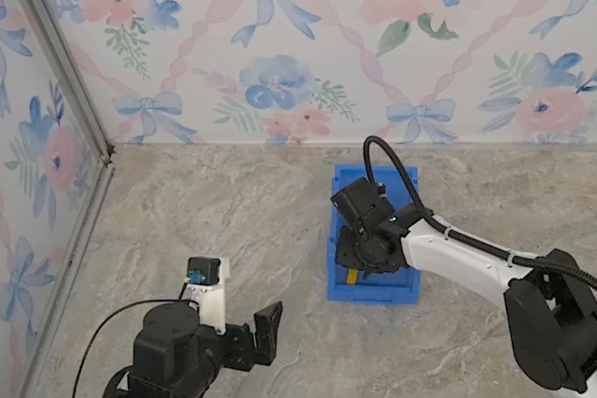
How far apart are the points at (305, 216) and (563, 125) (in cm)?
58.9
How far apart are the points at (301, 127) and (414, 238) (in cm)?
57.3
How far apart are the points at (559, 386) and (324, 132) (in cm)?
77.3
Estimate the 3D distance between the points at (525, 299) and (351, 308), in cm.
44.6
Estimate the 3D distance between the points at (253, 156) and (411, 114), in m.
0.345
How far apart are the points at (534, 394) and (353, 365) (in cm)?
28.9
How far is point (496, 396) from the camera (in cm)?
89.1
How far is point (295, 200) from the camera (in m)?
1.137
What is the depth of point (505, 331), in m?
0.960
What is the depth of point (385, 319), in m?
0.975
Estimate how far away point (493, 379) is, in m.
0.911
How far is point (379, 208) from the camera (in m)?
0.820
